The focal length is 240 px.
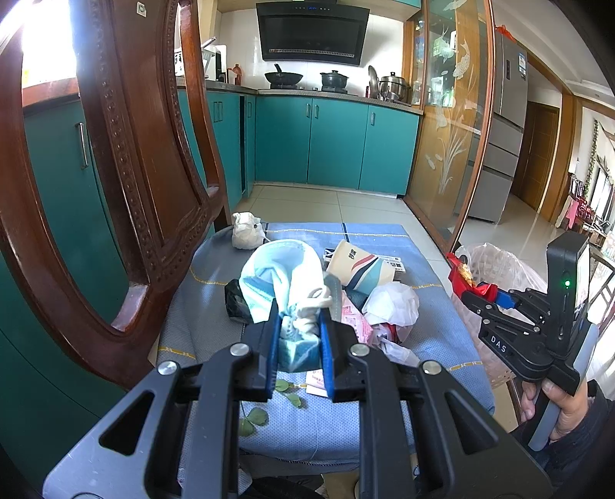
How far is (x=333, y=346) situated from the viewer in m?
0.079

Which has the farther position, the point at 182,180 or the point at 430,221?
the point at 430,221

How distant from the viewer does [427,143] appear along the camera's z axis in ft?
4.753

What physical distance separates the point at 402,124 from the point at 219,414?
6.463 feet

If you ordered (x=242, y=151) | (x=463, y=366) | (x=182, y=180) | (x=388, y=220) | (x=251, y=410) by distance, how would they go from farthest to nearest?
(x=388, y=220), (x=242, y=151), (x=182, y=180), (x=463, y=366), (x=251, y=410)

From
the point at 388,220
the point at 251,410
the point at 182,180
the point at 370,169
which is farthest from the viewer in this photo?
the point at 370,169

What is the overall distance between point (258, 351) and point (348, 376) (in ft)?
0.105

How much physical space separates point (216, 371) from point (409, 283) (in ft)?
1.186

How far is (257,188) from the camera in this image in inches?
72.79

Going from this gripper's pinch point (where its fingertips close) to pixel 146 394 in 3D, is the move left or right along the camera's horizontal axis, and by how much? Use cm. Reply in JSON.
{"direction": "left", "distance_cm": 4.3}

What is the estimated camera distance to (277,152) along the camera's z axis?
1745mm

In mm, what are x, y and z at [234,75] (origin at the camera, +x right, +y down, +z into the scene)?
(-561, -1512, 1631)

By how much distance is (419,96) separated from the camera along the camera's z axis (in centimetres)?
151.1

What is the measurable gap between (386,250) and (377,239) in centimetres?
3.9

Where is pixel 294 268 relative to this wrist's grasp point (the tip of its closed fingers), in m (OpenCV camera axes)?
(-0.001, -0.023, -0.007)

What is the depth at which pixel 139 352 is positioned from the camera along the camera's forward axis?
0.162m

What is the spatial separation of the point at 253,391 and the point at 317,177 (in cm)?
188.6

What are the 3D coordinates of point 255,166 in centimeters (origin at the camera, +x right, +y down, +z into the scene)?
(-34.5, -64.5, 180.9)

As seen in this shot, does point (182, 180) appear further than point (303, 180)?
No

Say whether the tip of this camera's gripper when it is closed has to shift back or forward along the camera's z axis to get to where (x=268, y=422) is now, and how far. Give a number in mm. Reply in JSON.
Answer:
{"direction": "forward", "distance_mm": 52}

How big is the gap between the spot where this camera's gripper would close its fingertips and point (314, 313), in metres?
0.029

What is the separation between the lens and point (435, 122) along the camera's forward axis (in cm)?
130.0

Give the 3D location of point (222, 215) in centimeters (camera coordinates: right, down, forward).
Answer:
(-15.1, -6.3, 45.4)

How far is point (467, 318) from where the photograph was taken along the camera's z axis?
0.274 metres

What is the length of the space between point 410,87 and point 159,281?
2408 millimetres

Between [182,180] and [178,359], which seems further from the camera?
[182,180]

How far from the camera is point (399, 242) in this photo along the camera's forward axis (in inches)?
18.17
